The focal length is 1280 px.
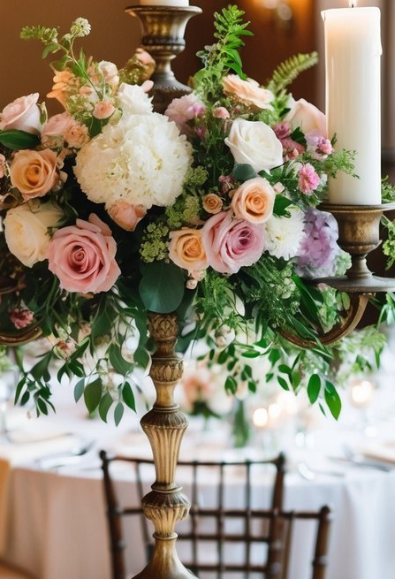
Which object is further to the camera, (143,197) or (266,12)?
(266,12)

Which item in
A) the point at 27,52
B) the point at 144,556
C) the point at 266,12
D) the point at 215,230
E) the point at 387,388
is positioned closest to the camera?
the point at 215,230

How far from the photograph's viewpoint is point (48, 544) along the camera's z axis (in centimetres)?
342

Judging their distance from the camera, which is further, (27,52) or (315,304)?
(27,52)

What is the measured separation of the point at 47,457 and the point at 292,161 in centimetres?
230

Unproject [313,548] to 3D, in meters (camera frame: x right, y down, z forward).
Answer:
(0.30, 0.68, 3.37)

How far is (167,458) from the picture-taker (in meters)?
1.49

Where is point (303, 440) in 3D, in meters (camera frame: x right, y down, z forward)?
(0.29, 0.42, 3.53)

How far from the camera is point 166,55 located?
1.50 metres

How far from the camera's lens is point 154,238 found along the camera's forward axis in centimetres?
136

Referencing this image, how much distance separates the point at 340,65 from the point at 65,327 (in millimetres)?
422

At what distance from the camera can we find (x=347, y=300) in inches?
60.9

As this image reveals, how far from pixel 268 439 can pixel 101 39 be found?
4.63m

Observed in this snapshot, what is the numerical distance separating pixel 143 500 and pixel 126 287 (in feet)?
0.87

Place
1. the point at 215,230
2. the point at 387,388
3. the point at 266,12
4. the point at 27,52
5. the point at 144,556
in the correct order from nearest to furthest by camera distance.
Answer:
the point at 215,230, the point at 144,556, the point at 387,388, the point at 266,12, the point at 27,52

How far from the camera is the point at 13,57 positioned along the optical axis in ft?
26.7

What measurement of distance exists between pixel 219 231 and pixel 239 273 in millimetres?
93

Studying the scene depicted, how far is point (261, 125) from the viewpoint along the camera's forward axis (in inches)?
54.2

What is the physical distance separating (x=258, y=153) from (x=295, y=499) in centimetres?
206

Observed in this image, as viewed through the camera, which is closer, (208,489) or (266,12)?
(208,489)

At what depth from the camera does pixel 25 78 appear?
7894mm

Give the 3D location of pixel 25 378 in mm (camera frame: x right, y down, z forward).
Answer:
(-204, 106, 1510)

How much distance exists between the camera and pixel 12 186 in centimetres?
144
